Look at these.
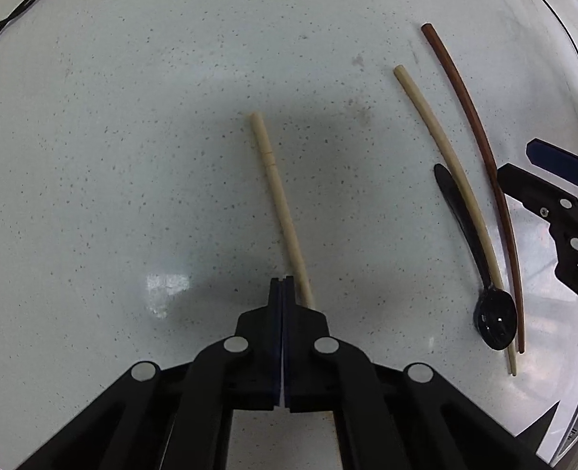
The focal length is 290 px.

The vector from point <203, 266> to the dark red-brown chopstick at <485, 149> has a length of 18.3 centimetres.
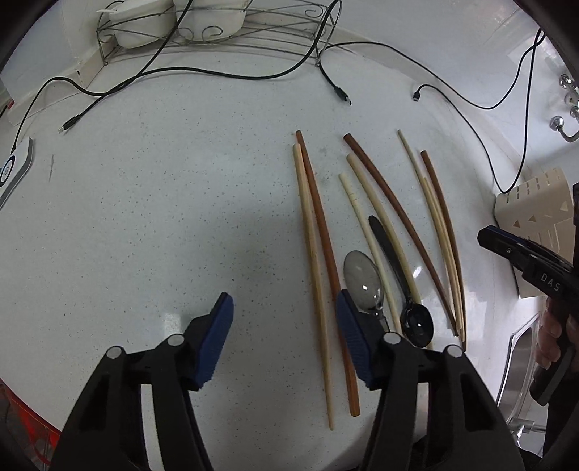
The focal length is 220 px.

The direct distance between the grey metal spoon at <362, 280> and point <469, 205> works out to 21.7 centimetres.
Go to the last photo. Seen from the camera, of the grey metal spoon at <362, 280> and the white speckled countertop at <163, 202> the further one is the grey metal spoon.
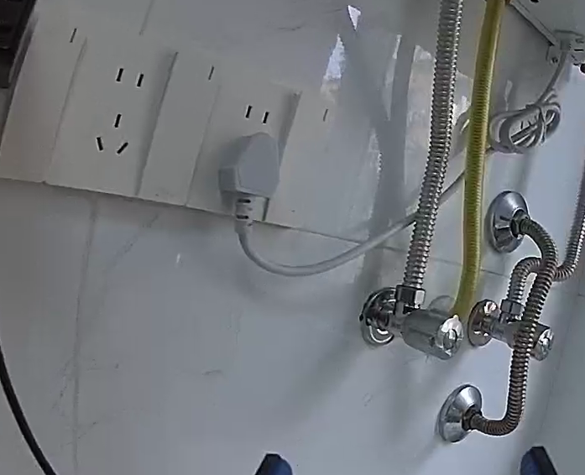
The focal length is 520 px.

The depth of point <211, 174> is 31.1 centimetres.
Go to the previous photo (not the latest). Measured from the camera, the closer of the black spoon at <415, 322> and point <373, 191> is the black spoon at <415, 322>.
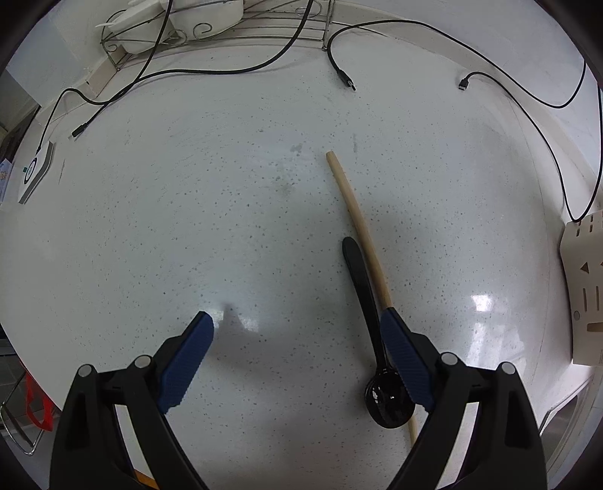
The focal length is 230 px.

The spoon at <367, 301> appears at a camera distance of 13.6 centimetres.
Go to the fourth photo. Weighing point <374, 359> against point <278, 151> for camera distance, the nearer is point <374, 359>.
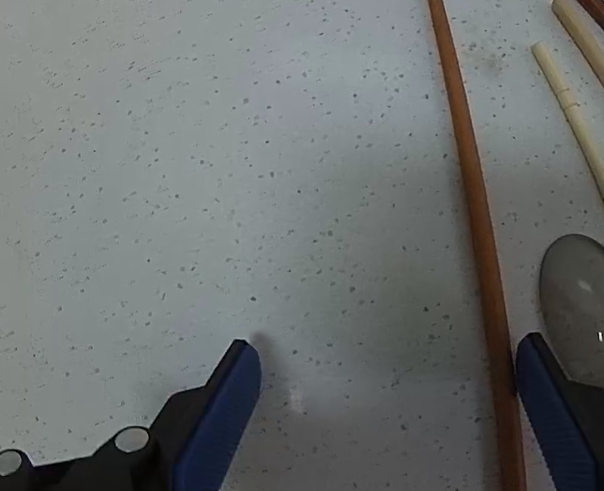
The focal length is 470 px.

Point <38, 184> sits 16.1 centimetres from the camera.
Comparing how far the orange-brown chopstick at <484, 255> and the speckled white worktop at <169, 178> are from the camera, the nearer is the orange-brown chopstick.
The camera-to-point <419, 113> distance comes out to 14.1 centimetres.
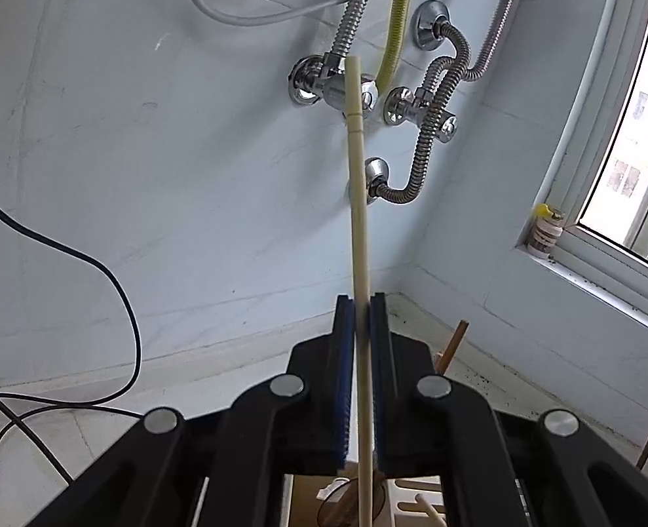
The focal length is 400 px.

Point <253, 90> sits 31.4 centimetres from the camera.
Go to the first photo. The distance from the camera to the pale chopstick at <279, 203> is 13.7 centimetres.
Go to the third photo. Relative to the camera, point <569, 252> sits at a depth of 47.5 centimetres.
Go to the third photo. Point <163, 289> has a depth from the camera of 31.0 centimetres.
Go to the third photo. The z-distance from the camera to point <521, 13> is 45.1 centimetres.
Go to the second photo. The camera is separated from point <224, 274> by 15.2 centimetres.
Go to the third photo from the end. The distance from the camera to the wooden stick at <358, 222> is 14.6 centimetres.
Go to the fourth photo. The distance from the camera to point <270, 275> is 14.2 centimetres.
